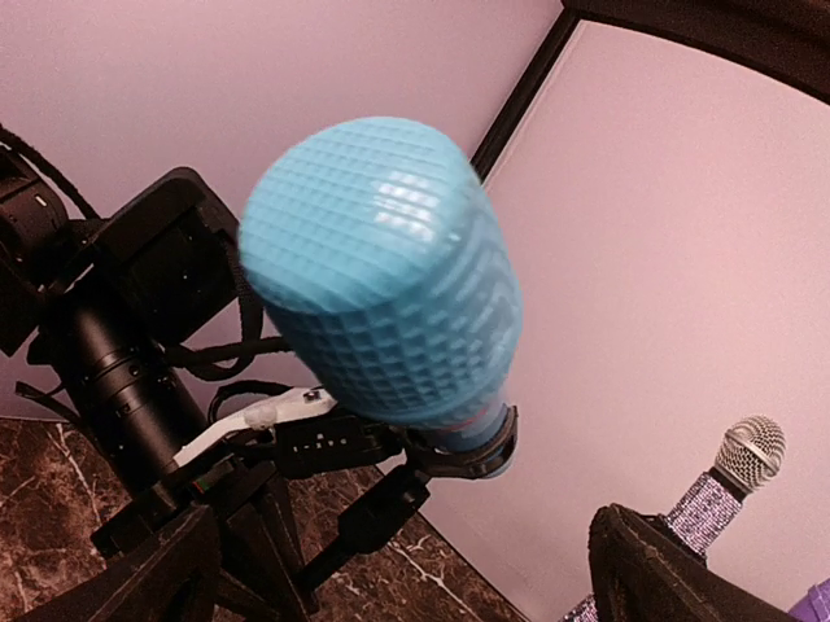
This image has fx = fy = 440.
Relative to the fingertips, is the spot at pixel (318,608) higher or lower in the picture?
lower
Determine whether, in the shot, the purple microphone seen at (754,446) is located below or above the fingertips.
above
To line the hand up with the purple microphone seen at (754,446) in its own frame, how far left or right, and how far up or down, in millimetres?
right by 226 mm, then down by 84 mm
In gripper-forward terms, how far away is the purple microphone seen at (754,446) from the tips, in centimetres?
9.6 cm
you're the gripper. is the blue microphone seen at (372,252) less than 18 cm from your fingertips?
yes
